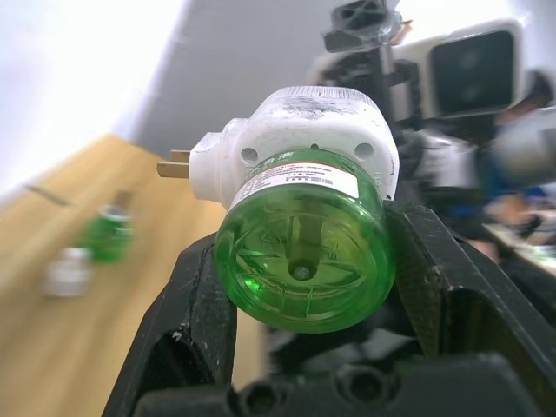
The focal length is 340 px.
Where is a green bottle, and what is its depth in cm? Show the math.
Pixel: (304, 258)
Edge pixels: (281, 154), (320, 332)
Apparent size = √((320 - 281)² + (332 - 154)²) = 182 px
Physical size ≈ 4.8 cm
Depth = focal length × physical size / apparent size = 340 × 4.8 / 182 = 9.0 cm
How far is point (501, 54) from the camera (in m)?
0.16
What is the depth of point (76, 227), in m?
0.36
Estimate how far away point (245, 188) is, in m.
0.08
